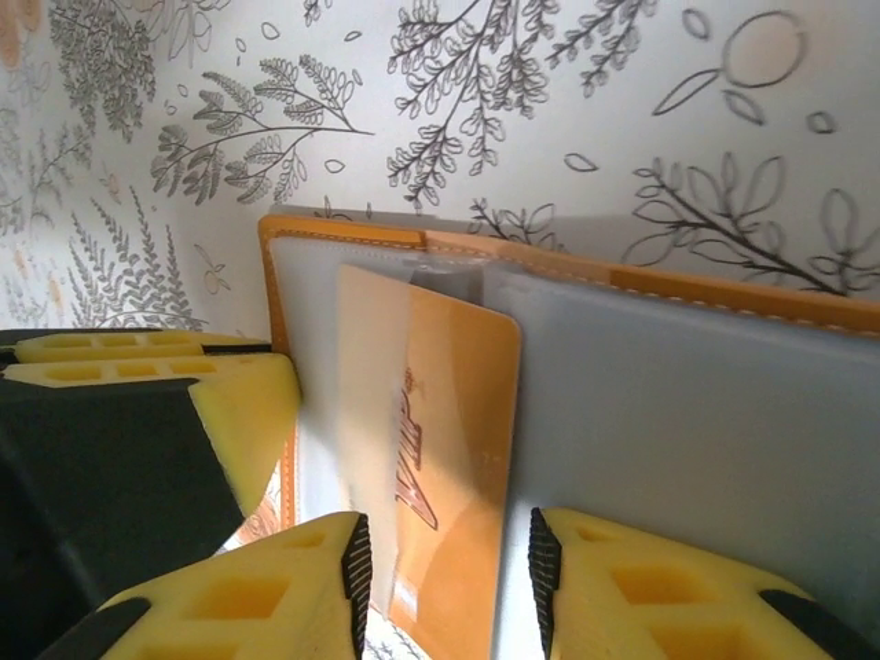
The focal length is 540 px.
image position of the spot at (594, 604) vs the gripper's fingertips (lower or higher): lower
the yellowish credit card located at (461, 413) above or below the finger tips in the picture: above
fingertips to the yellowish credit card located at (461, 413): 2.1 centimeters
